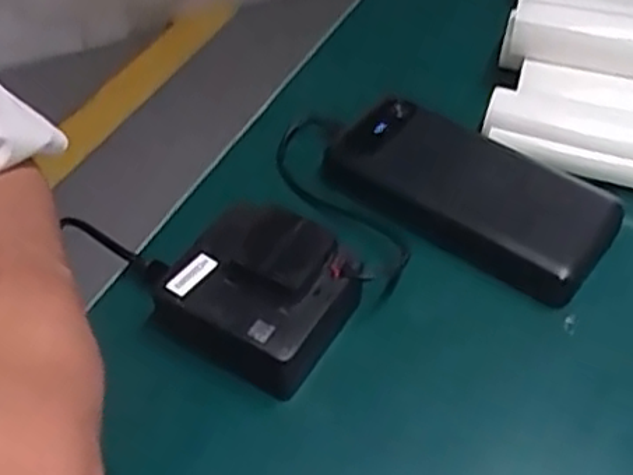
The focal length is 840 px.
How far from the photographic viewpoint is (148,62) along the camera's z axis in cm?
184.1

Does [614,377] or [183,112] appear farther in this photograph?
[183,112]

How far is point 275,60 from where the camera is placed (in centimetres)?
180.1

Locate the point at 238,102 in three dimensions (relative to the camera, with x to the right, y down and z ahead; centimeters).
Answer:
(-17.4, -30.0, 187.6)

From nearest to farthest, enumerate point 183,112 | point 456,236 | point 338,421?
point 338,421
point 456,236
point 183,112

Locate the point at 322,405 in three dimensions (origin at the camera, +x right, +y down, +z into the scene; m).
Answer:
(0.003, 0.078, 0.389)

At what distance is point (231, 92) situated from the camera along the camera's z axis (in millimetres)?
1864

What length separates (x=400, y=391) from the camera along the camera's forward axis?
0.393 metres

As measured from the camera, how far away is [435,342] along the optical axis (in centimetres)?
40.8

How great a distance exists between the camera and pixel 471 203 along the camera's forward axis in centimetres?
44.6

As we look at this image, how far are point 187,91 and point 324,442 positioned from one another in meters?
1.589

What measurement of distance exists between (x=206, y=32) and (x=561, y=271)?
1495 millimetres

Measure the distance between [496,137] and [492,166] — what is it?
29 mm

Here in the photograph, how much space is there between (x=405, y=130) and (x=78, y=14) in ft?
4.683

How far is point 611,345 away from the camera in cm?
40.8

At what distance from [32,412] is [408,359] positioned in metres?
0.252

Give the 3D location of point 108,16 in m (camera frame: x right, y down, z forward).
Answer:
(-0.430, -0.457, 1.749)

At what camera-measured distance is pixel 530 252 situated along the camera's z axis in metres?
0.422

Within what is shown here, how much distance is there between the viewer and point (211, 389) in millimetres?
394

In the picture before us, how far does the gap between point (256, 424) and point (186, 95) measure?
1578 millimetres

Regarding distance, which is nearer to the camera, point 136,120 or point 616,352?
point 616,352

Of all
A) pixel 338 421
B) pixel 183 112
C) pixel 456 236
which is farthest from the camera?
pixel 183 112
